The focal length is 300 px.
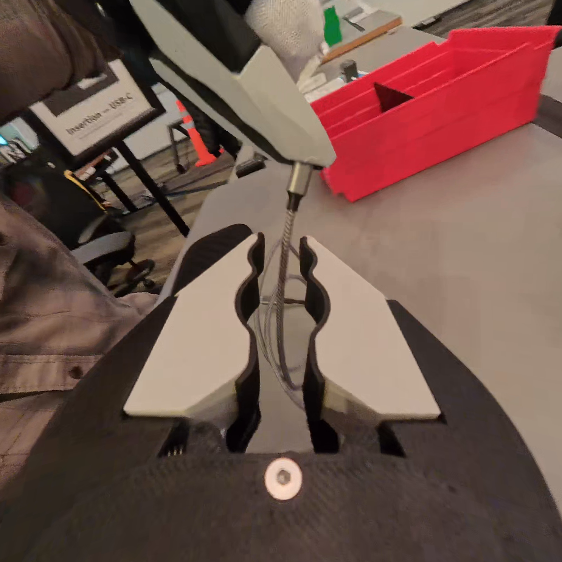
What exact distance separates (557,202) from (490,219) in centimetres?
5.8

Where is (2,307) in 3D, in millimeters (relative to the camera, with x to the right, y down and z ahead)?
(-242, 22, 267)

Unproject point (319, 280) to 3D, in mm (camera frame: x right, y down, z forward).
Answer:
(13, 0, 102)

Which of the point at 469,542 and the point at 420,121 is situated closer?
the point at 469,542

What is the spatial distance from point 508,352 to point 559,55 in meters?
0.589

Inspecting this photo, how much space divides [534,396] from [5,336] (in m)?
0.400

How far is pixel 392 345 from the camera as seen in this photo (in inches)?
3.14

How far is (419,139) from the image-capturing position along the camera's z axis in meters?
0.390

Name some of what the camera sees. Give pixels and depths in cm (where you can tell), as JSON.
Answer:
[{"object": "red bin", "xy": [431, 127], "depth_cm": 37.9}, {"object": "plug", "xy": [298, 178], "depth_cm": 13.9}, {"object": "cable", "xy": [283, 278]}]

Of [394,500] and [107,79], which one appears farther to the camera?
[107,79]

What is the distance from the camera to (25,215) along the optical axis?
0.330 m

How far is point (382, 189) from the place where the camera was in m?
0.435

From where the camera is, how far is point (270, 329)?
0.337 meters

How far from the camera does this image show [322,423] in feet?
0.789

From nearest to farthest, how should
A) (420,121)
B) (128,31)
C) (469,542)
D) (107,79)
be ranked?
1. (469,542)
2. (128,31)
3. (420,121)
4. (107,79)

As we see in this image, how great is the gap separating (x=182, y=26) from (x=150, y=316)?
91 millimetres

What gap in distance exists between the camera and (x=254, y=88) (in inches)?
4.11

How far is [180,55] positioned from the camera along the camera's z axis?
0.363 feet
